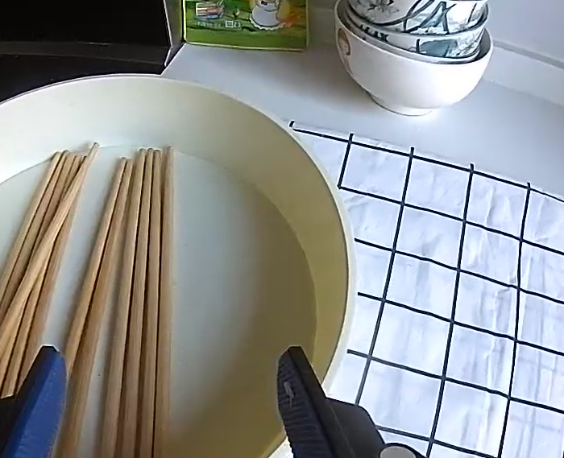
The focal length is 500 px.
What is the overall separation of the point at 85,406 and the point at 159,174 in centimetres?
16.2

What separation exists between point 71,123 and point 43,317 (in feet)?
0.478

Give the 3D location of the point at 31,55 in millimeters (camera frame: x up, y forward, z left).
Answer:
(200, 481, 271)

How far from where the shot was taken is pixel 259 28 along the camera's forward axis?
0.462m

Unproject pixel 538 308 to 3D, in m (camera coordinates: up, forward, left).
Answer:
(-0.051, 0.307, -0.180)

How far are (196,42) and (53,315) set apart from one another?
33.5 centimetres

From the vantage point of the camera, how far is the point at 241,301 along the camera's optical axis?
0.901 feet

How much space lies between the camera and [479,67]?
0.354 meters

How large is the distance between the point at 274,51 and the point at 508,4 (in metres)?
0.244

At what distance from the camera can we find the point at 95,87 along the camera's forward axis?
0.310 m

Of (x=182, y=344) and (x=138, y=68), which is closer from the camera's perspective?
(x=182, y=344)

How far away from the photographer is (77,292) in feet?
0.886

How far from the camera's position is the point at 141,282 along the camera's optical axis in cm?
27.4

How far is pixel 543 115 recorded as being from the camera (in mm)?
443

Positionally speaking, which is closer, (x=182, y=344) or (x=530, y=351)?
(x=182, y=344)

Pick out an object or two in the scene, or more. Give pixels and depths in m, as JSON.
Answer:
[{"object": "checked cloth", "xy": [531, 311], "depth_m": 0.306}]

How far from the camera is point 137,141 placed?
0.339 meters

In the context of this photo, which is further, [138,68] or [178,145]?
[138,68]
